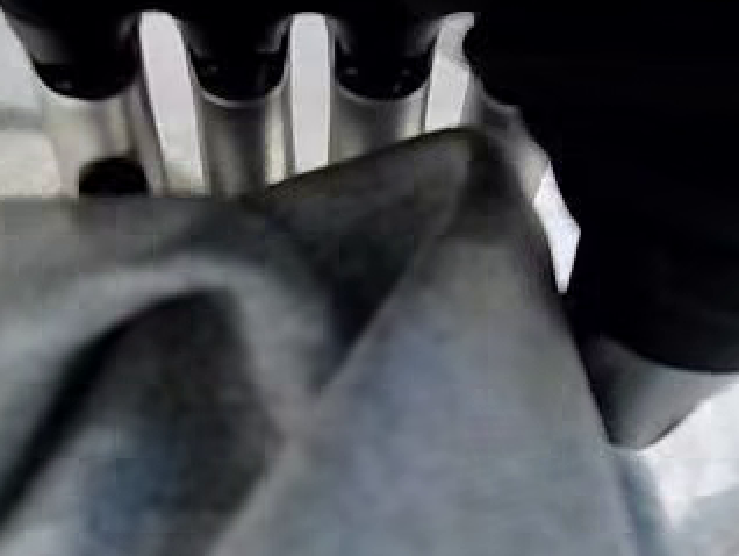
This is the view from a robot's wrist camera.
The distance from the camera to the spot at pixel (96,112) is 11 cm.
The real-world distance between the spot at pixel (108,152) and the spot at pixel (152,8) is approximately 3 cm.
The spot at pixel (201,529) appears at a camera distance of 8 cm.
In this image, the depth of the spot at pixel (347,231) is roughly 10 cm.
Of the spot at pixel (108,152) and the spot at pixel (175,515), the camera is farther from the spot at pixel (108,152).
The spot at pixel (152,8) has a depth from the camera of 9 cm.
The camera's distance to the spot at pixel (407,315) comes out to 8 cm.
